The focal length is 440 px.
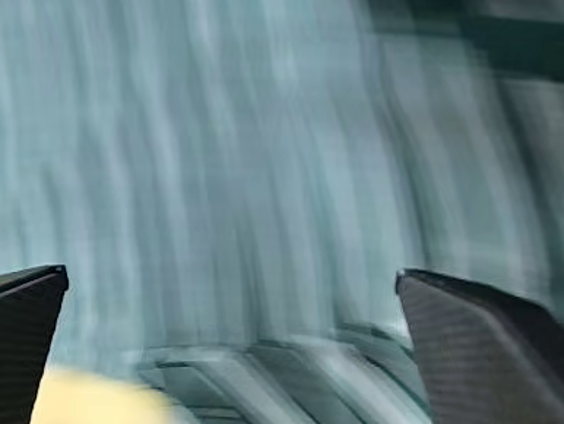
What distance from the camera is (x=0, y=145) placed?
250mm

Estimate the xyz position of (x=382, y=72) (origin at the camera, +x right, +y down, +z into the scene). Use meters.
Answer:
(0.039, -0.056, 0.190)

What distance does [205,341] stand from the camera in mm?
198

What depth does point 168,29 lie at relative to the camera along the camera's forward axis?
0.221 m

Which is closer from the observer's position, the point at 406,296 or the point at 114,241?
the point at 406,296

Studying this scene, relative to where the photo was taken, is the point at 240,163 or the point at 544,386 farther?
the point at 240,163

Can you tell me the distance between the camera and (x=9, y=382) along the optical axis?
6.6 cm

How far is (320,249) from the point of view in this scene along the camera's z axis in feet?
0.615

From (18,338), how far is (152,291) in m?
0.141

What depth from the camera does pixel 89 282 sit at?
21.9 cm

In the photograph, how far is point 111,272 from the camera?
8.50 inches

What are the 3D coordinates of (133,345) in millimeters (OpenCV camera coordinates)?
(-73, 67, 209)

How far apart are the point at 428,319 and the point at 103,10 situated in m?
0.233

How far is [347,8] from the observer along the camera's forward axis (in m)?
0.197

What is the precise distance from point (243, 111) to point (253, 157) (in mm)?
22

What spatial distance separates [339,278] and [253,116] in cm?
8.1

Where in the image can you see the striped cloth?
[178,148]
